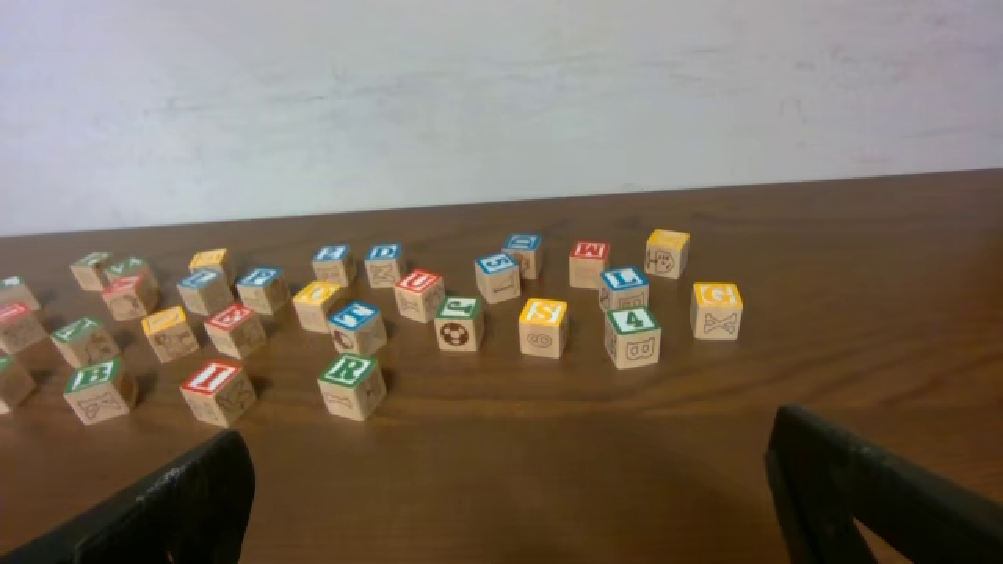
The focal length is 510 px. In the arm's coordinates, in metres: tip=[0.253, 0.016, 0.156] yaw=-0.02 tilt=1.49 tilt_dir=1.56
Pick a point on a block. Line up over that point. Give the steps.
Block: pixel (353, 389)
Where the gripper would land: below the image
Offset right in the image ≈ -0.103 m
Offset up in the image ≈ 0.177 m
Image right, in the arm's axes = (cos(yaw), sin(yaw)) = (cos(-0.02), sin(-0.02)) = (1.000, -0.020)
Image up, in the arm's axes = (-sin(yaw), cos(yaw)) = (0.020, 1.000)
Move = offset right · image right + offset up · image up = -0.103 · (1.000, -0.020) + 0.177 · (0.020, 1.000) = (-0.099, 0.179) m
Goal = tip + move = (0.253, 0.016) + (-0.099, 0.179) = (0.154, 0.195) m
Length of the move = √((-0.099)² + 0.179²) = 0.205 m
Lined up to begin with (within 0.02 m)? 0.205 ≥ 0.02, so no
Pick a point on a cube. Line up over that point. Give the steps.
Cube: pixel (544, 312)
Where the gripper would land: below the image
Offset right in the image ≈ 0.021 m
Offset up in the image ≈ 0.239 m
Image right, in the arm's axes = (cos(yaw), sin(yaw)) = (cos(-0.02), sin(-0.02)) = (1.000, -0.020)
Image up, in the arm's axes = (-sin(yaw), cos(yaw)) = (0.020, 1.000)
Move = offset right · image right + offset up · image up = 0.021 · (1.000, -0.020) + 0.239 · (0.020, 1.000) = (0.026, 0.239) m
Goal = tip + move = (0.253, 0.016) + (0.026, 0.239) = (0.279, 0.255) m
Length of the move = √(0.026² + 0.239²) = 0.240 m
Lined up to begin with (within 0.02 m)? 0.240 ≥ 0.02, so no
